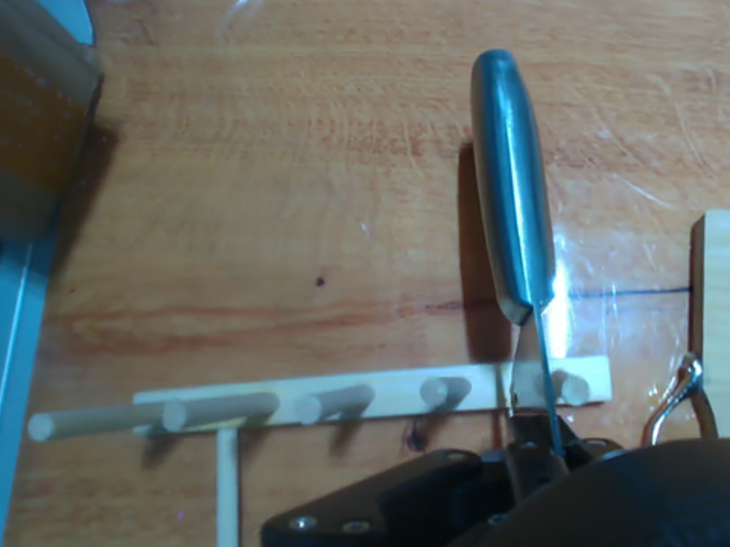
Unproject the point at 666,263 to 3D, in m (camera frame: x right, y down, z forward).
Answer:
(0.138, -0.005, 0.305)

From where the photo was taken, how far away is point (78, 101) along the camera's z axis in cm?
36.1

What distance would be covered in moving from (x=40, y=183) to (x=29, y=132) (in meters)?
0.027

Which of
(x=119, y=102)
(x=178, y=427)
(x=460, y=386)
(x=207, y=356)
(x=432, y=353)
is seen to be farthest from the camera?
(x=119, y=102)

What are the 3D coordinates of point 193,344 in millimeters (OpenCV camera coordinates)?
(-83, 34, 342)

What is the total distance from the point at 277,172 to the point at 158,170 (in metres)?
0.063

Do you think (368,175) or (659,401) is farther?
(368,175)

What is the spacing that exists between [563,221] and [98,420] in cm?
21.2

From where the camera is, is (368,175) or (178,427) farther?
(368,175)

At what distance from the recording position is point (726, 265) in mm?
283

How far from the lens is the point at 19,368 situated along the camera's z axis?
35.7 cm

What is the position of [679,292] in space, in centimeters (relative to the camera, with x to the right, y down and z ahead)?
(14.2, 0.9, 30.2)

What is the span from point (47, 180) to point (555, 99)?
253 mm

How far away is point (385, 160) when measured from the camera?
0.341 m

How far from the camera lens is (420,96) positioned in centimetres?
34.4

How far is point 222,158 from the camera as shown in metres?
0.358

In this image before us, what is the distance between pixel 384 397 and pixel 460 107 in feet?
0.483

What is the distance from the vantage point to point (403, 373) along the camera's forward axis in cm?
30.5

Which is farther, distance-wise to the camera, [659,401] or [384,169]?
[384,169]

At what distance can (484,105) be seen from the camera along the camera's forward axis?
0.245 metres

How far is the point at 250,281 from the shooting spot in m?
0.343

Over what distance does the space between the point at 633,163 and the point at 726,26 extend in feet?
0.268

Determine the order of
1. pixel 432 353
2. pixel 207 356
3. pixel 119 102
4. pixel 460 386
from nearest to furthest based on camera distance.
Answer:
pixel 460 386 → pixel 432 353 → pixel 207 356 → pixel 119 102
